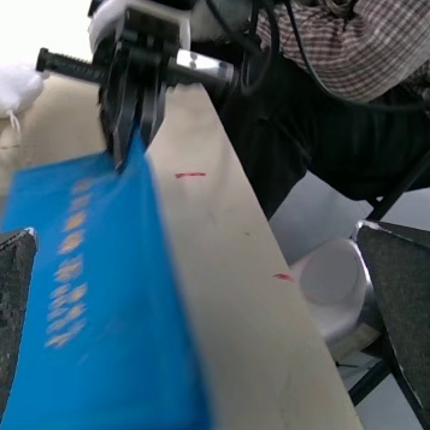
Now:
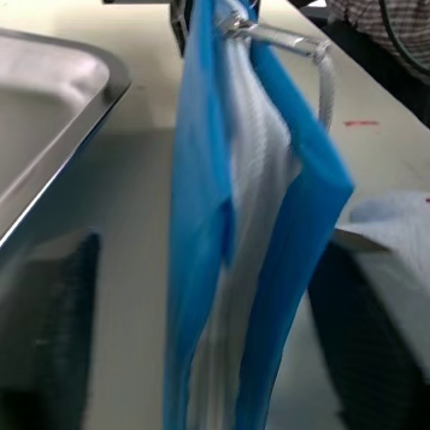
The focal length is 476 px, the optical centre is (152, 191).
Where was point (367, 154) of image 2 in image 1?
[183, 203]
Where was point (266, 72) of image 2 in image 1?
moved
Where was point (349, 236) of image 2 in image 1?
on the gripper
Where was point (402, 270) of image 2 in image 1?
on the gripper
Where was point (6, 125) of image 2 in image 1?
out of view
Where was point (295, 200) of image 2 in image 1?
on the gripper
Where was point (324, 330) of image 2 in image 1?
on the gripper
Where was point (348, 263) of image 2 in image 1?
on the gripper
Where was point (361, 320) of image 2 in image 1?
on the gripper
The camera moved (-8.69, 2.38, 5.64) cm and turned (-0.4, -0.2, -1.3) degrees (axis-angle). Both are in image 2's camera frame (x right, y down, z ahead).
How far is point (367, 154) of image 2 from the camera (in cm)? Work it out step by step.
Same point in image 1: (183, 203)
Lens distortion: small
Corrected for the turn = (183, 203) rotated by (0.4, 0.2, 1.3) degrees = (184, 200)
Shift in x = 184 - 367 = -183 px
Pixels from centre = 184 - 152 = 32 px
Depth = (focal length · move right - pixels from centre · move ahead) / shift = (476 · (-8.69) - 32 · 5.64) / (-183) = (-4136.44 - 180.48) / (-183) = -4316.92 / (-183) = 23.6 cm
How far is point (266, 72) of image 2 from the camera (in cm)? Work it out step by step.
Same point in image 1: it moved, so can't triangulate
Depth by eye ≈ 8.9 cm
